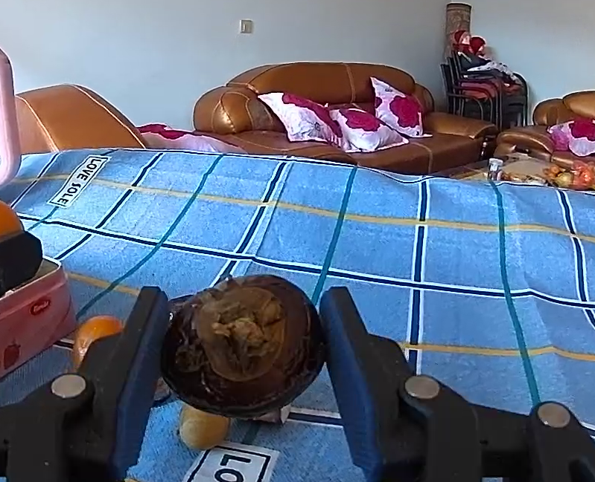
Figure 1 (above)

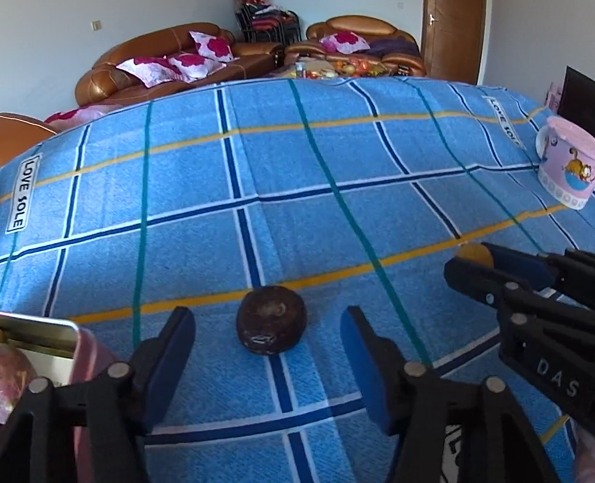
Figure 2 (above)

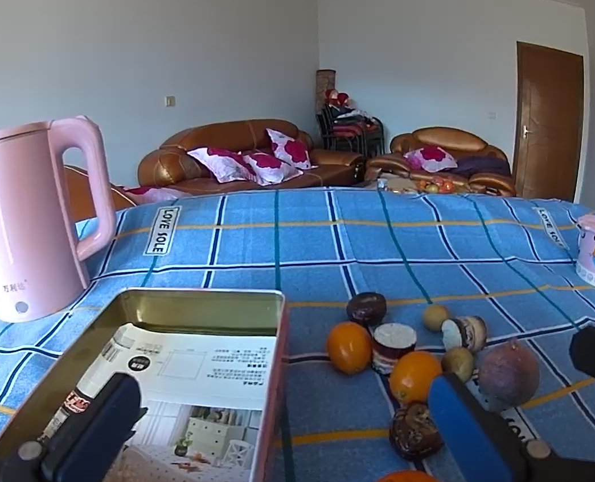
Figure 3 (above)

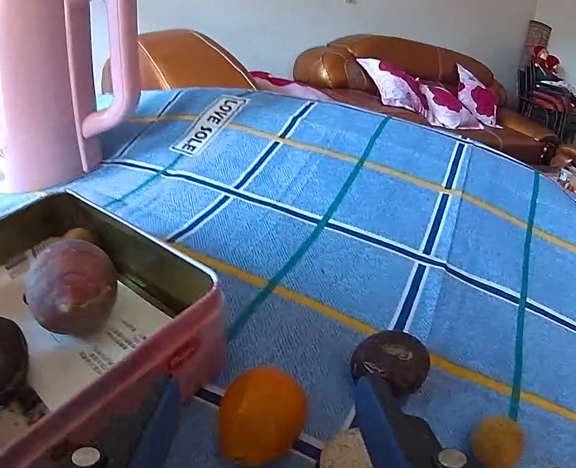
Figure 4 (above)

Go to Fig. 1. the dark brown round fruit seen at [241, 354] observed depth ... 4.0 inches.
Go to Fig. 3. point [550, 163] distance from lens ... 131.7 inches.
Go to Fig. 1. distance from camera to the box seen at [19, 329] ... 9.6 inches.
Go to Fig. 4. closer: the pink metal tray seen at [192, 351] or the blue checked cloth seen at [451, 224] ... The pink metal tray.
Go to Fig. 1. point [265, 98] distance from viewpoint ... 98.7 inches.
